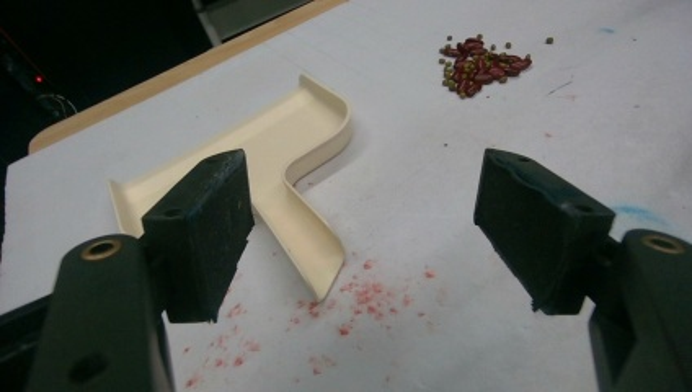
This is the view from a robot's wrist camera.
- the cream dustpan at (270, 154) vs the surface at (521, 147) depth delta (cm): 4.5
- the surface at (307, 342) ↔ the surface at (492, 159) distance (cm): 12.1
- the surface at (585, 204) vs the surface at (229, 138) farther: surface at (229, 138)
- the surface at (307, 342) distance from lens (cm): 16.9
